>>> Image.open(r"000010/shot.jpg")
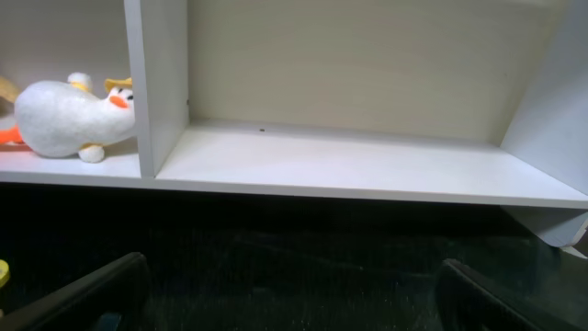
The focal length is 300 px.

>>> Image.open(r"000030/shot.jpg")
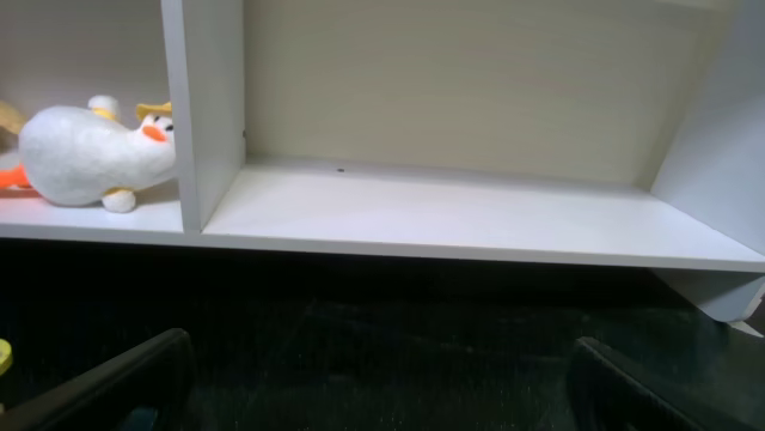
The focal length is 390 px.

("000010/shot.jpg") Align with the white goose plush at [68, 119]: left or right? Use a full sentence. Aligning the TCP with the white goose plush at [68, 119] requires a shift to the left.
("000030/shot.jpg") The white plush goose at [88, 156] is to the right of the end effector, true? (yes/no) No
